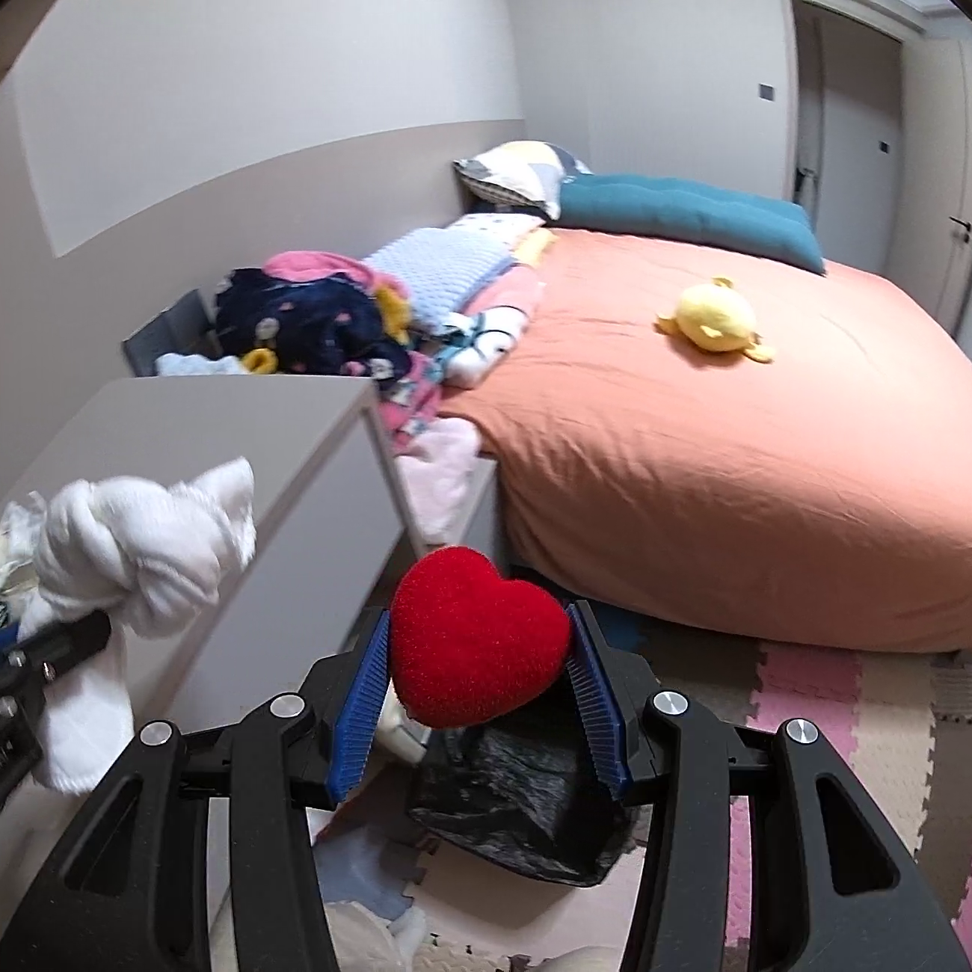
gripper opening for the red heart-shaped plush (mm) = 43
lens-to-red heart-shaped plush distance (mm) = 104
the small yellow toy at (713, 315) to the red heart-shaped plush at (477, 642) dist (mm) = 939
